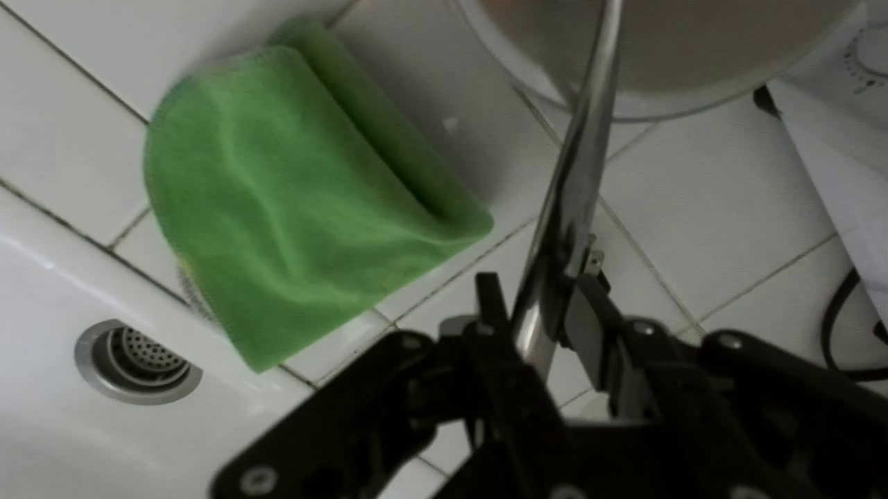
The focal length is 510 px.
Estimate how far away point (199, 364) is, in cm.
24.5
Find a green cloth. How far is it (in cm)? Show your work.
Location: (313, 205)
Edges: (222, 64), (376, 303)
Size in the image = sqrt((376 - 222)^2 + (303 - 64)^2) = 284 px
Actual size ≈ 10.5 cm
Distance from the camera = focal length * actual size / size in the image = 510 * 10.5 / 284 = 18.9 cm
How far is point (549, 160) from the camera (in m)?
0.211
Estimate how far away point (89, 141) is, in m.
0.187
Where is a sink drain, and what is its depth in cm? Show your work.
Location: (127, 366)
Edges: (80, 338), (179, 397)
Size in the image = sqrt((179 - 80)^2 + (397 - 338)^2) = 115 px
Actual size ≈ 10.4 cm
Distance from the camera = focal length * actual size / size in the image = 510 * 10.4 / 115 = 46.1 cm
